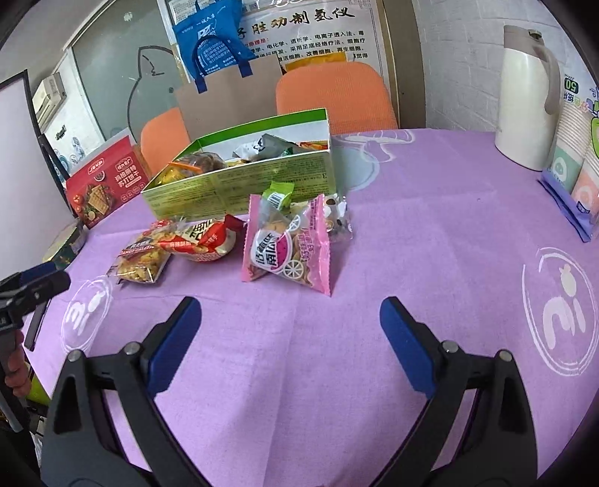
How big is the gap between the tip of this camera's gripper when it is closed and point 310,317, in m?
0.053

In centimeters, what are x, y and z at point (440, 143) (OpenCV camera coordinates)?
(27.3, -16.5, 32.5)

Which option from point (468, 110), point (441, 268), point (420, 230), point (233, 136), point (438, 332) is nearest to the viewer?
point (438, 332)

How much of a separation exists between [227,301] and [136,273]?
12.7 cm

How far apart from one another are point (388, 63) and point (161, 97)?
1.159 m

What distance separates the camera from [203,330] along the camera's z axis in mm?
182

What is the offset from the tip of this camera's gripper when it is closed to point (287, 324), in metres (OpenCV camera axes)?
(-0.003, 0.033, 0.042)

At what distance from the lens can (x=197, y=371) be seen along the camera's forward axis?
15.3 centimetres

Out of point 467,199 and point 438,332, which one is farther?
point 467,199

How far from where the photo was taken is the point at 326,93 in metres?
0.589

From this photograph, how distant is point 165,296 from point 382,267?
0.731 ft

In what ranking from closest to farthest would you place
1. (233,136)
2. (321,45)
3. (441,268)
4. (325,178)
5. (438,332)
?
1. (438,332)
2. (441,268)
3. (325,178)
4. (233,136)
5. (321,45)

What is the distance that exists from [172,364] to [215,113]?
2.851 feet

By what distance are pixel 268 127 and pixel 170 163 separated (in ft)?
0.643

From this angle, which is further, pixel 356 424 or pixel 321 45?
pixel 321 45

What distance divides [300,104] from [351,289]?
618mm

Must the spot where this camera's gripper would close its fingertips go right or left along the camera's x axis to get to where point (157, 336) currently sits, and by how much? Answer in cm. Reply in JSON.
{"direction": "left", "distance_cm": 5.2}

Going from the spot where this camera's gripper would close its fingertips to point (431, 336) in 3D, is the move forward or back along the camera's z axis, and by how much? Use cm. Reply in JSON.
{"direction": "back", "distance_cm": 5.8}

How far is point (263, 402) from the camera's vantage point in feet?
0.420

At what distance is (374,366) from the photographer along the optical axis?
130mm

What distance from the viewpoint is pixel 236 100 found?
2.331 feet

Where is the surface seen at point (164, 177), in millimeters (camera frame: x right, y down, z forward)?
(-189, -89, 307)

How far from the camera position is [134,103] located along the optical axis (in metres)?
0.975

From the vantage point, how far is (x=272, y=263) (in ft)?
0.580

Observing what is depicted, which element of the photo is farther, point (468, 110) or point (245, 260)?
point (468, 110)

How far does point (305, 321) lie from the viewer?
17.0cm

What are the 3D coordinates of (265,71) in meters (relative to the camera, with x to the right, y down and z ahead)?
(-0.080, -0.563, 0.646)
